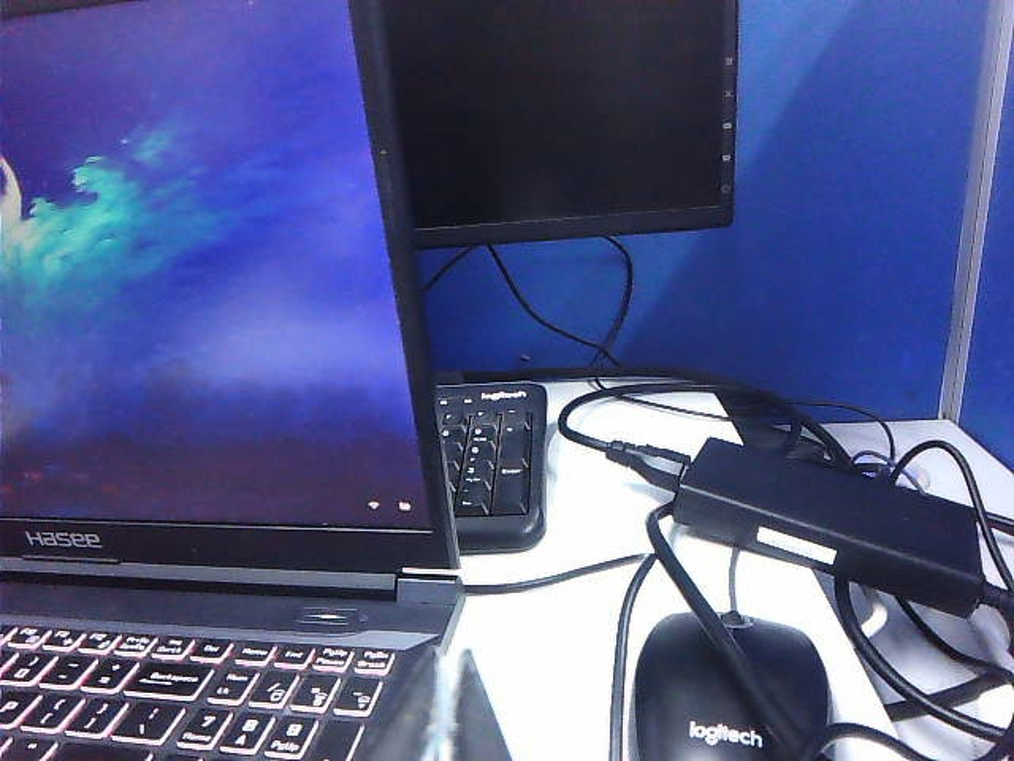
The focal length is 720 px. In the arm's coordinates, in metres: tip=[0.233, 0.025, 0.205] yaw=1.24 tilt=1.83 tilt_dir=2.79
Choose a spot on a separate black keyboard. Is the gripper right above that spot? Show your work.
Separate black keyboard: at (491, 424)
Spot straight below the gripper: below the picture
Gap right in the picture ≈ -0.020 m
Gap up in the picture ≈ 0.326 m
Picture right, in the arm's axes = (cos(yaw), sin(yaw)) = (cos(1.24), sin(1.24)) = (0.325, 0.946)
Picture up, in the arm's axes = (-sin(yaw), cos(yaw)) = (-0.946, 0.325)
Move = gap right * picture right + gap up * picture up = -0.020 * (0.325, 0.946) + 0.326 * (-0.946, 0.325) = (-0.315, 0.087) m
Goal = tip + move = (0.233, 0.025) + (-0.315, 0.087) = (-0.082, 0.112) m
Length of the move = sqrt((-0.315)^2 + 0.087^2) = 0.327 m
Lined up (within 0.02 m)? 0.327 >= 0.02, so no
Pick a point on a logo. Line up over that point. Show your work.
Logo: at (716, 733)
Spot straight below the gripper: below the picture
Gap right in the picture ≈ 0.056 m
Gap up in the picture ≈ 0.089 m
Picture right, in the arm's axes = (cos(yaw), sin(yaw)) = (cos(1.24), sin(1.24)) = (0.325, 0.946)
Picture up, in the arm's axes = (-sin(yaw), cos(yaw)) = (-0.946, 0.325)
Move = gap right * picture right + gap up * picture up = 0.056 * (0.325, 0.946) + 0.089 * (-0.946, 0.325) = (-0.066, 0.082) m
Goal = tip + move = (0.233, 0.025) + (-0.066, 0.082) = (0.167, 0.107) m
Length of the move = sqrt((-0.066)^2 + 0.082^2) = 0.105 m
Already lined up (within 0.02 m)? 0.105 >= 0.02, so no
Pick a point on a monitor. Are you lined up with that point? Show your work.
Monitor: at (558, 118)
Spot straight below the gripper: below the picture
Gap right in the picture ≈ 0.033 m
Gap up in the picture ≈ 0.330 m
Picture right, in the arm's axes = (cos(yaw), sin(yaw)) = (cos(1.24), sin(1.24)) = (0.325, 0.946)
Picture up, in the arm's axes = (-sin(yaw), cos(yaw)) = (-0.946, 0.325)
Move = gap right * picture right + gap up * picture up = 0.033 * (0.325, 0.946) + 0.330 * (-0.946, 0.325) = (-0.301, 0.138) m
Goal = tip + move = (0.233, 0.025) + (-0.301, 0.138) = (-0.068, 0.163) m
Length of the move = sqrt((-0.301)^2 + 0.138^2) = 0.331 m
Lined up (within 0.02 m)? 0.331 >= 0.02, so no
